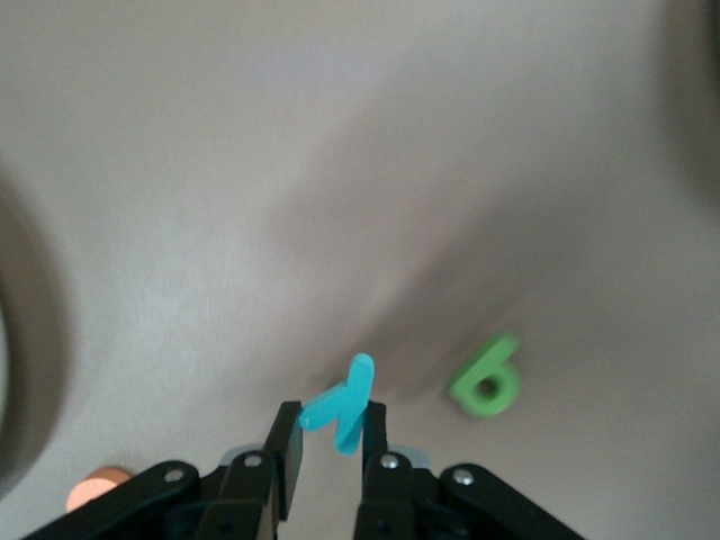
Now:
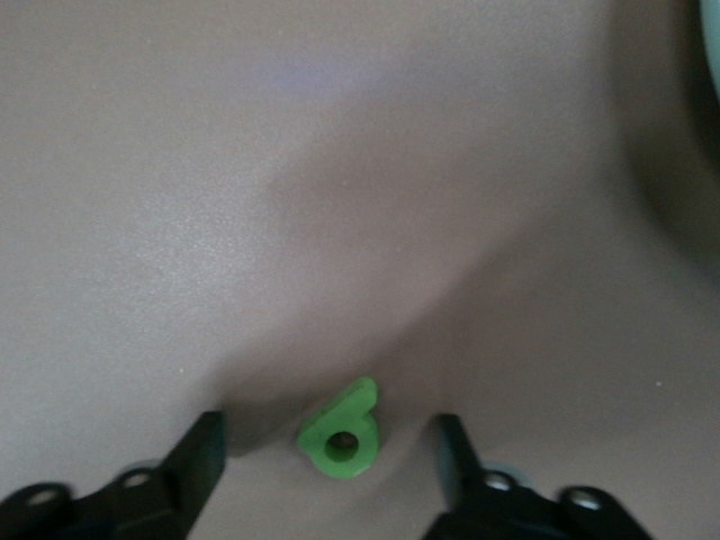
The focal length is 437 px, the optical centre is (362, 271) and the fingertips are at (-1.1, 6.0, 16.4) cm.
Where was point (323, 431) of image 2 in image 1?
[470, 380]
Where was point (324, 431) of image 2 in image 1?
[471, 380]
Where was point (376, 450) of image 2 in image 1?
[519, 387]
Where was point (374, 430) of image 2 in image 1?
[515, 372]
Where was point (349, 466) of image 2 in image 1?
[496, 403]
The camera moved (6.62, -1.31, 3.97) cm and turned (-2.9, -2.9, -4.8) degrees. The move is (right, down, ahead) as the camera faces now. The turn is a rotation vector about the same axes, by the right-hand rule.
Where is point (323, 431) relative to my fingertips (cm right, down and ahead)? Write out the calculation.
In image 1: (470, 380)
Lens distortion: small
With the camera's turn undone = (470, 380) rotated by (2.9, 2.9, 4.8) degrees = (484, 368)
Shift in x = 484 − 323 = 161 px
Pixels from centre = 484 − 362 = 122 px
Depth = (focal length × move right − pixels from centre × move ahead) ÷ shift = (437 × 6.62 − 122 × 3.97) ÷ 161 = (2892.94 − 484.34) ÷ 161 = 2408.6 ÷ 161 = 15.0 cm
Right of the camera = (x − centre x) × depth ÷ focal length = (323 − 362) × 15.0 ÷ 437 = -1.3 cm
Down from the camera = (y − centre y) × depth ÷ focal length = (431 − 271) × 15.0 ÷ 437 = 5.5 cm
Offset = (right, down, depth) − fingertips = (-1.3, 5.5, 15.0) − (-1.1, 6.0, 16.4) = (-0.2, -0.5, -1.4) cm
Is that point where the fingertips would close? yes
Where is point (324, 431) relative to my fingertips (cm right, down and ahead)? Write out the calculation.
In image 1: (471, 380)
Lens distortion: small
With the camera's turn undone = (471, 380) rotated by (2.9, 2.9, 4.8) degrees = (485, 368)
Shift in x = 485 − 324 = 161 px
Pixels from centre = 485 − 362 = 123 px
Depth = (focal length × move right − pixels from centre × move ahead) ÷ shift = (437 × 6.62 − 123 × 3.97) ÷ 161 = (2892.94 − 488.31) ÷ 161 = 2404.63 ÷ 161 = 14.9 cm
Right of the camera = (x − centre x) × depth ÷ focal length = (324 − 362) × 14.9 ÷ 437 = -1.3 cm
Down from the camera = (y − centre y) × depth ÷ focal length = (431 − 271) × 14.9 ÷ 437 = 5.5 cm
Offset = (right, down, depth) − fingertips = (-1.3, 5.5, 14.9) − (-1.1, 6.0, 16.4) = (-0.2, -0.5, -1.5) cm
Is that point where the fingertips would close? yes
